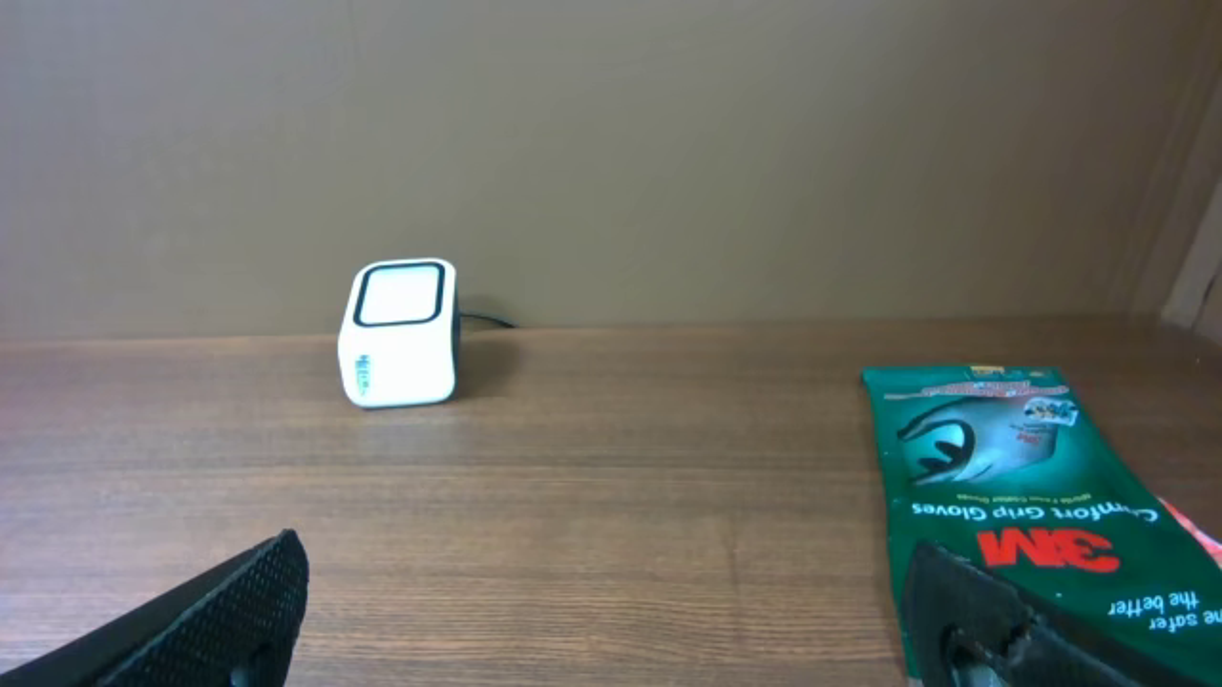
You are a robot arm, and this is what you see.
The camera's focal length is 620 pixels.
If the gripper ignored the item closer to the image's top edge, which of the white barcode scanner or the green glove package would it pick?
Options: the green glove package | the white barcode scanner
the green glove package
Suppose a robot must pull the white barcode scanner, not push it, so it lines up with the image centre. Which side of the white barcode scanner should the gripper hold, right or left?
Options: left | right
right
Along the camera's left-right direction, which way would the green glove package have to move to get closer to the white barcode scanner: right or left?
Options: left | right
left
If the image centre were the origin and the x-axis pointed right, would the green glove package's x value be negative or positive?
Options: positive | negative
positive
